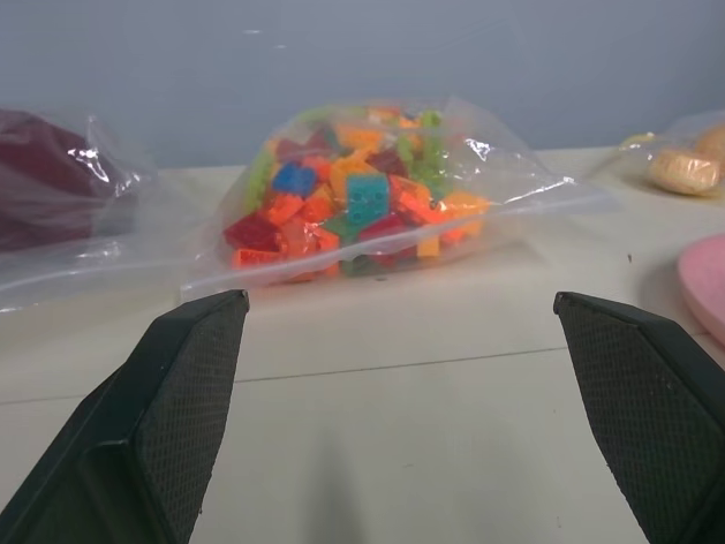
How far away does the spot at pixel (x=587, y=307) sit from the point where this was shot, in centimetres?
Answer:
8.8 cm from the camera.
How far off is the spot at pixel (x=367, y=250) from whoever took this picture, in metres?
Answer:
Roughly 0.313 m from the viewpoint.
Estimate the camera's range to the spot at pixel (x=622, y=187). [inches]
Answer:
19.3 in from the camera.
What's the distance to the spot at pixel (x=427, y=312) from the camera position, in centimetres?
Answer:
Depth: 29.5 cm.
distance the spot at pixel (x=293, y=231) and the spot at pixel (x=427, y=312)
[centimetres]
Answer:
The distance is about 11.5 cm.
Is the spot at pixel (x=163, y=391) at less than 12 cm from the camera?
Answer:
yes
